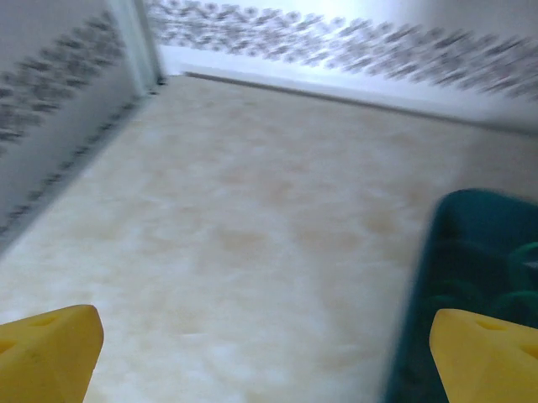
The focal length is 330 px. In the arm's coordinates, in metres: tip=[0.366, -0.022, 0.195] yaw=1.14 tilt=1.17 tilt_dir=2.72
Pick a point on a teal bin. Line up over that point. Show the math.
Teal bin: at (479, 260)
Going straight down, the gripper lands: below the image
Offset right in the image ≈ 0.200 m
Offset up in the image ≈ 0.129 m
Image right, in the arm's axes = (cos(yaw), sin(yaw)) = (cos(1.14), sin(1.14)) = (0.418, 0.909)
Image up, in the arm's axes = (-sin(yaw), cos(yaw)) = (-0.909, 0.418)
Move = offset right · image right + offset up · image up = 0.200 · (0.418, 0.909) + 0.129 · (-0.909, 0.418) = (-0.034, 0.236) m
Goal = tip + move = (0.366, -0.022) + (-0.034, 0.236) = (0.332, 0.214) m
Distance to move = √((-0.034)² + 0.236²) = 0.238 m
Lined up before moving (within 0.02 m)? 0.238 ≥ 0.02, so no
